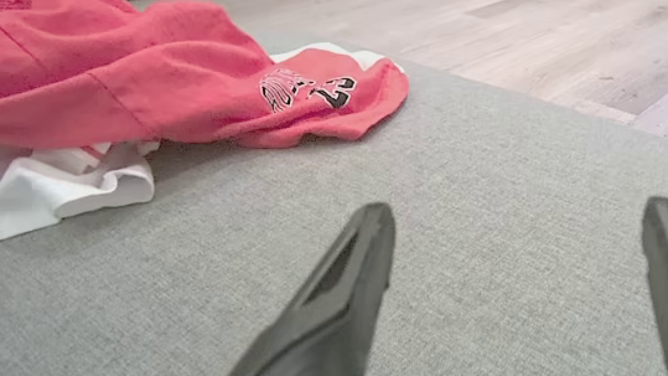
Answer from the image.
### What's the 3D distance the garment at pixel (48, 86) to the surface at (480, 165)?
A) 0.038 metres
B) 0.119 metres
C) 0.067 metres
D) 0.209 metres
D

### What's the depth to the garment at pixel (48, 86)?
A) 0.322 metres
B) 0.593 metres
A

### Estimate how far the surface at (201, 223) lies from the surface at (66, 117) in the physical scene.
A) 0.051 metres
B) 0.032 metres
C) 0.080 metres
C

### what is distance between the surface at (633, 188) and the surface at (626, 46)
A) 1.399 metres
B) 2.030 metres
A

### Depth reading at the surface at (201, 223)?
A) 0.314 metres
B) 0.166 metres
A

### How far away from the viewer does the surface at (107, 200) sit?
A) 0.204 metres
B) 0.329 metres
B

### What's the camera's distance to the surface at (480, 165)?
A) 0.334 metres
B) 0.706 metres
A

